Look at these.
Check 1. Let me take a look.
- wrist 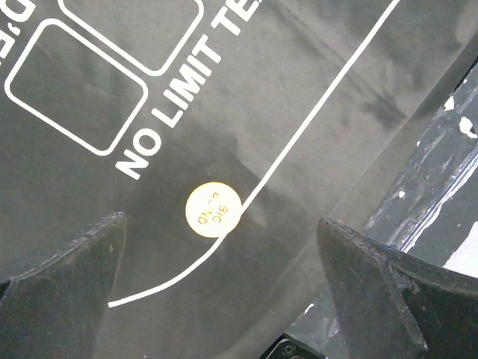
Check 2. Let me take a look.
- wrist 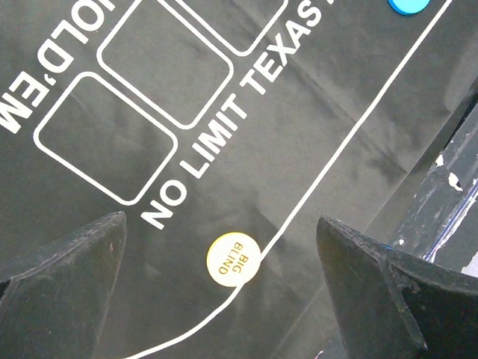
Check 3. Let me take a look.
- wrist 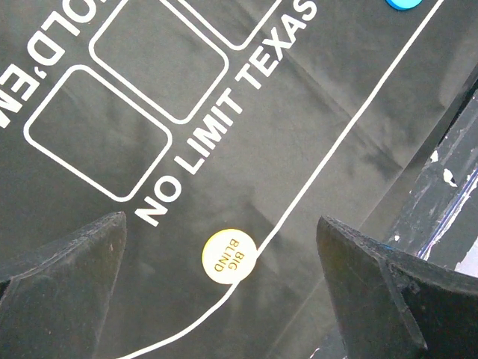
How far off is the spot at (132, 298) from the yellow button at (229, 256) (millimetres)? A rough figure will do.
91 millimetres.

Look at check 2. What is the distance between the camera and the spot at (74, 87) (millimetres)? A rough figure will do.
241 millimetres.

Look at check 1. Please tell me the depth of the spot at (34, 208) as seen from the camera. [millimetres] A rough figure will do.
264 millimetres.

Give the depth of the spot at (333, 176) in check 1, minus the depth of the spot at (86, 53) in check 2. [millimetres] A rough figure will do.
68 millimetres.

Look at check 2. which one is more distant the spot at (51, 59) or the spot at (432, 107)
The spot at (432, 107).

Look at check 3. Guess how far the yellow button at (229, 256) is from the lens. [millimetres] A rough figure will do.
294 millimetres.

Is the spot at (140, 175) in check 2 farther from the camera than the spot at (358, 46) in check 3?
Nope.

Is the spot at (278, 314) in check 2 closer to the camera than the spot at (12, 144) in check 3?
Nope.

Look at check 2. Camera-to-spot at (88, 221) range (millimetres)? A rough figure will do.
256 millimetres.

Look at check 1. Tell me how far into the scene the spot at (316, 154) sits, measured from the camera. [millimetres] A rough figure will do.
301 millimetres.

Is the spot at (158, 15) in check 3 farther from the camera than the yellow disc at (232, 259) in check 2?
Nope.

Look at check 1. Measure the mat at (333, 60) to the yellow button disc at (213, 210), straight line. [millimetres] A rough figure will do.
169 millimetres.

